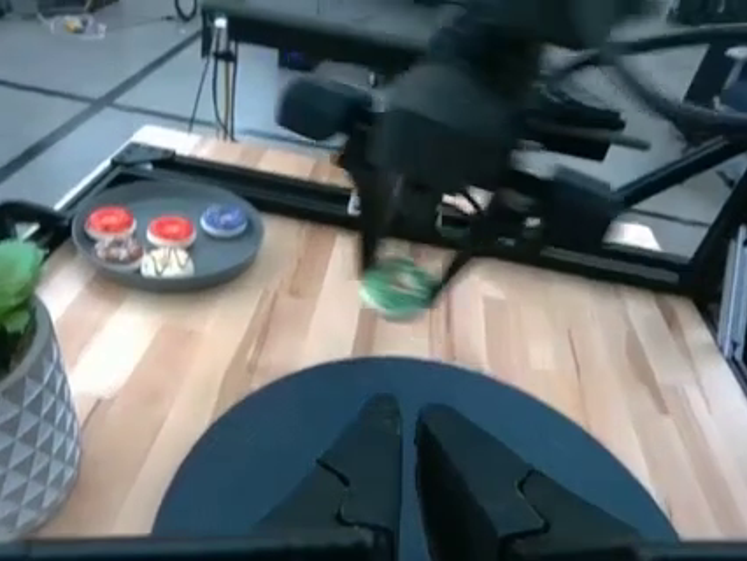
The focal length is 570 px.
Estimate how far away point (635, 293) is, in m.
0.692
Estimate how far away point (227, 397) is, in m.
0.465
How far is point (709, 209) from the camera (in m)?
3.083
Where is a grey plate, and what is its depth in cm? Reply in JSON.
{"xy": [223, 256], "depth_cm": 60.4}
